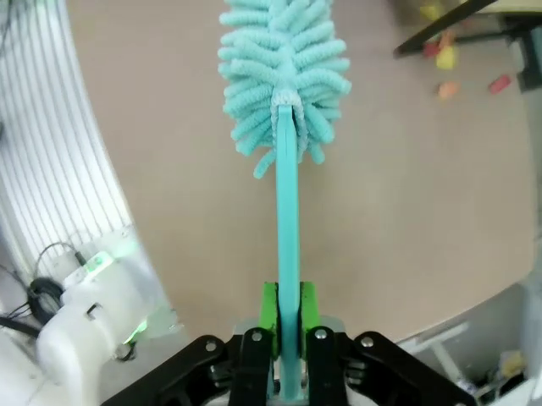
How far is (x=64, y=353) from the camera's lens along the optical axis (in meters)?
0.318

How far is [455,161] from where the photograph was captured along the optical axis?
353mm

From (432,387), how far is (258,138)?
13.9cm

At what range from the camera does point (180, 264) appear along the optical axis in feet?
1.308

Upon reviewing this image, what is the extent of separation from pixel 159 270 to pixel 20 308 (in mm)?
562

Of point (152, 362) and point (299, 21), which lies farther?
point (152, 362)

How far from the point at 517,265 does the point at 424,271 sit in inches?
7.82

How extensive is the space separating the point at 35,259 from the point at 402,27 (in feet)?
2.748

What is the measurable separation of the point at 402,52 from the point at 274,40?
0.843 feet

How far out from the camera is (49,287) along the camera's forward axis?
1.871ft

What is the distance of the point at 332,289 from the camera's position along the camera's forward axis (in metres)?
0.402

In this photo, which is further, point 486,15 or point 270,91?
point 486,15

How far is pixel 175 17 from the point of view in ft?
1.036

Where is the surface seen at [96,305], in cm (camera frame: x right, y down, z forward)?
(-27.7, 15.1, 41.3)

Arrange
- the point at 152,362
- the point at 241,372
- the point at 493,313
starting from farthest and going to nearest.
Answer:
the point at 493,313, the point at 152,362, the point at 241,372

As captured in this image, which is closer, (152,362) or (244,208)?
(244,208)

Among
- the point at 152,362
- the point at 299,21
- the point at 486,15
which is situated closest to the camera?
the point at 299,21

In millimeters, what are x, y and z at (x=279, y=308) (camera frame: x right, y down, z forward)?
(4, 43, 128)

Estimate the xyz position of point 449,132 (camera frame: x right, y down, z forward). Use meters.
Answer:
(0.234, -0.102, 0.343)

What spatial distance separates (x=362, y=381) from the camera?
9.6cm

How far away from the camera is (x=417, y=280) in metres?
0.397

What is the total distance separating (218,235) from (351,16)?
0.325m

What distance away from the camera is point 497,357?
5.000ft
